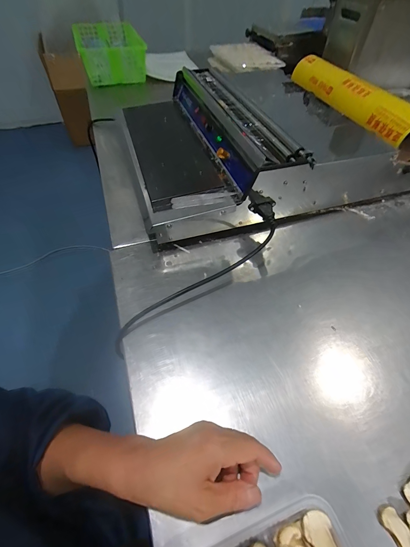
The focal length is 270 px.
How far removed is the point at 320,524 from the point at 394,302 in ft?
0.999

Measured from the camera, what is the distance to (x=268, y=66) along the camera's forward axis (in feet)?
2.471

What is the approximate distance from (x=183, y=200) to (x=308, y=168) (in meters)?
0.207

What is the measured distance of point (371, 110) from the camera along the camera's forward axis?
1.884 ft

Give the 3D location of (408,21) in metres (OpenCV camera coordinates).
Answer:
(0.554, -0.687, 0.735)

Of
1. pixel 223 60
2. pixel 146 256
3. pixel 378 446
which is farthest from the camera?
pixel 223 60

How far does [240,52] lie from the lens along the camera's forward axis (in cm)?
85.3

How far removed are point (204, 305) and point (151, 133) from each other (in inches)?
18.56

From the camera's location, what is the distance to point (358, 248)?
1.552 ft

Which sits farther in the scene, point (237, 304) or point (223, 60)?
point (223, 60)

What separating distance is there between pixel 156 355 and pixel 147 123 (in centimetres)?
56.7

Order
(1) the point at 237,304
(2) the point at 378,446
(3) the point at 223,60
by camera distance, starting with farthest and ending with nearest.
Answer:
(3) the point at 223,60 > (1) the point at 237,304 > (2) the point at 378,446

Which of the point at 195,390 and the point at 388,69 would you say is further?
the point at 388,69

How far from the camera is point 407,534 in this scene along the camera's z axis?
0.248 m

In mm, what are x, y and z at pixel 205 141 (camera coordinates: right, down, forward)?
(0, -274, 562)

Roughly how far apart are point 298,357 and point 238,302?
0.357ft

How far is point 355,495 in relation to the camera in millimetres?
272

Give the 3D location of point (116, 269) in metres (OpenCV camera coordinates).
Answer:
(-0.145, -0.007, 0.442)

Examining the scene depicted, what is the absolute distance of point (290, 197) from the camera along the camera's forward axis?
47.0 centimetres

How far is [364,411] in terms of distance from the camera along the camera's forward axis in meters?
0.314

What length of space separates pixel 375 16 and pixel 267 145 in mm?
600

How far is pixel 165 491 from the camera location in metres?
0.229
